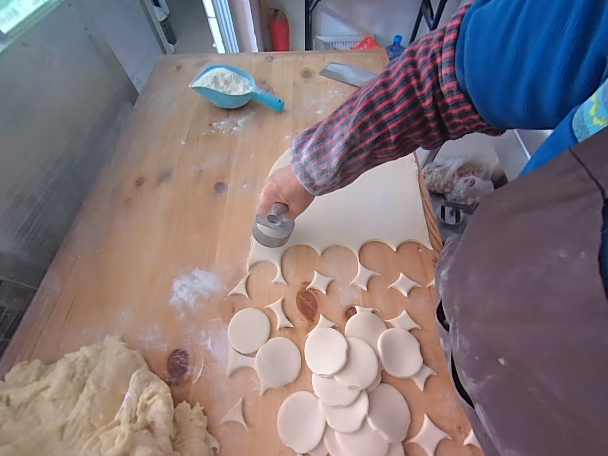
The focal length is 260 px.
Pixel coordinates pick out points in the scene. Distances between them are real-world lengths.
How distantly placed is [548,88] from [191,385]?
21.58 inches

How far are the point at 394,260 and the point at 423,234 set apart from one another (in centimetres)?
8.5

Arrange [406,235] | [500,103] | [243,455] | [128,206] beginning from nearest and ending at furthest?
[500,103]
[243,455]
[406,235]
[128,206]

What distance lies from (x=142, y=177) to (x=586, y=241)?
2.404 feet

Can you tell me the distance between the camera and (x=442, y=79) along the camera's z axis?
27.3 centimetres

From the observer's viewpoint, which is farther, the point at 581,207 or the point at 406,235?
the point at 406,235

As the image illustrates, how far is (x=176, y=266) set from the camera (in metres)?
0.508

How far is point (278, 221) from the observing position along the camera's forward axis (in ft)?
1.327

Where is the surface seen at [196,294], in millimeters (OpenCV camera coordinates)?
(-199, 124, 478)

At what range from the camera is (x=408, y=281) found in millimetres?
472

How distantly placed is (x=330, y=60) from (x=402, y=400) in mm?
936

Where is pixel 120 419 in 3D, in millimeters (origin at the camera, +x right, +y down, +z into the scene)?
(-232, 242, 326)

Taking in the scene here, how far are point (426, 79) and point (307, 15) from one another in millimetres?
1889

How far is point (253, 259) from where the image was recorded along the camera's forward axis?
1.661ft

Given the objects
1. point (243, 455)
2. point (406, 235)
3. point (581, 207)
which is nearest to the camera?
point (581, 207)

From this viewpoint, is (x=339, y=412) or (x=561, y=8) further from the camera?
(x=339, y=412)

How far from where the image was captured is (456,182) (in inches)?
46.82

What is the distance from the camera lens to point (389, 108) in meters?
0.310

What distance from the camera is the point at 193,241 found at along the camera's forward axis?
0.532 meters

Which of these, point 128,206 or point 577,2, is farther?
point 128,206

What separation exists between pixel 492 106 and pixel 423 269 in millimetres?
317

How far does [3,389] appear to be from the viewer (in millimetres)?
342

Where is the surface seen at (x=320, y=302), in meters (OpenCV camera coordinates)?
(0.030, 0.134, 0.467)
